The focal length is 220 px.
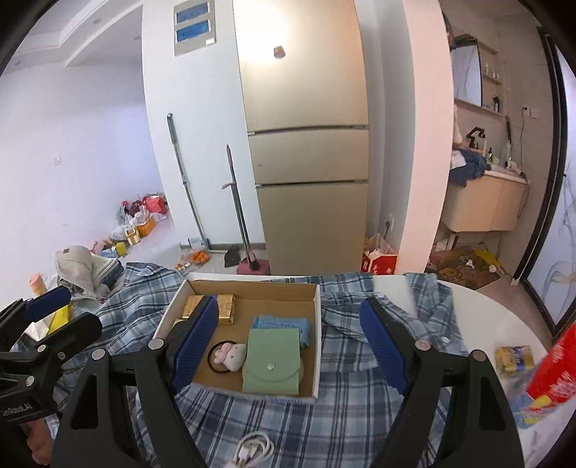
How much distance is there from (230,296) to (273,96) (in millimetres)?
789

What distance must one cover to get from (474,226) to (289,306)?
137.8 cm

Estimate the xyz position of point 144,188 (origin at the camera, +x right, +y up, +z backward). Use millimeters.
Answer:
(-2065, 761, -2672)

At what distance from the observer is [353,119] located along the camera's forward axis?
2.559 ft

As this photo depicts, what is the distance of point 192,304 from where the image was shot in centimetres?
34.1

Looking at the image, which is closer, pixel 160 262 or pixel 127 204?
pixel 160 262

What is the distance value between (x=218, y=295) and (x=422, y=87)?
1.137 meters

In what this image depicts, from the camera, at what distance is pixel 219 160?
4.686 feet

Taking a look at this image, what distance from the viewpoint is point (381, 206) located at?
4.800 ft

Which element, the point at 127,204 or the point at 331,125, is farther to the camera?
the point at 127,204

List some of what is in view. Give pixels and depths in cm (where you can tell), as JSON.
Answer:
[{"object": "white cable", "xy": [254, 450]}, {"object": "white table", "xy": [504, 310]}, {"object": "green snap pouch", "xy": [274, 363], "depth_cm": 24.6}, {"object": "yellow packet", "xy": [513, 358]}, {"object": "small plush bunny hair tie", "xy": [230, 354]}, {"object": "blue tissue pack", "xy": [284, 322], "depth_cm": 30.1}]

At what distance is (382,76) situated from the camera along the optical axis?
1014 millimetres

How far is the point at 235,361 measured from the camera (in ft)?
0.833

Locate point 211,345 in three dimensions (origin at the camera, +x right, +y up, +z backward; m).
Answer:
(-0.116, -0.161, -0.299)

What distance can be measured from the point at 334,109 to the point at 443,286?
0.760 meters

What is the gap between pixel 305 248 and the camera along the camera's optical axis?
114.7cm

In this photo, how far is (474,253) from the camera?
1.412 meters

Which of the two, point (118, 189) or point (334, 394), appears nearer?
point (334, 394)
